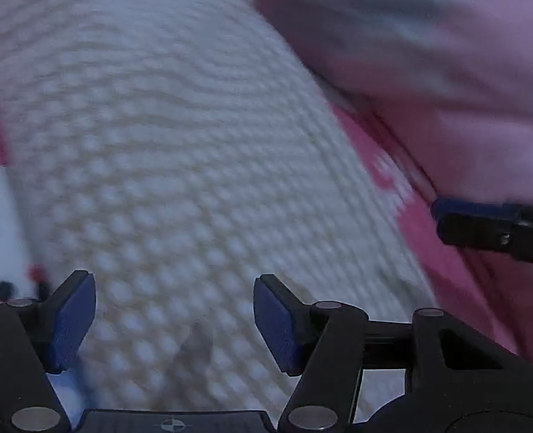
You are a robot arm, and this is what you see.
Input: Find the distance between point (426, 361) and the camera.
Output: 8.1 cm.
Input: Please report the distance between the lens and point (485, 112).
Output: 38.6 cm.
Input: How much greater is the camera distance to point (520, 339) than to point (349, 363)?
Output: 33.9 cm.
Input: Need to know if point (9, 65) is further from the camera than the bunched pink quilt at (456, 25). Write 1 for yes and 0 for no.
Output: 0
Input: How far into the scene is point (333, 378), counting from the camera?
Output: 7.6 cm.
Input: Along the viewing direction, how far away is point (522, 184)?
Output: 38.0 cm.
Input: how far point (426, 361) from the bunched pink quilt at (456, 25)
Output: 36.0 cm.
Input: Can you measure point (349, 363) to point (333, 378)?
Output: 0.6 cm.
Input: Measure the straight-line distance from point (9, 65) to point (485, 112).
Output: 38.3 cm.
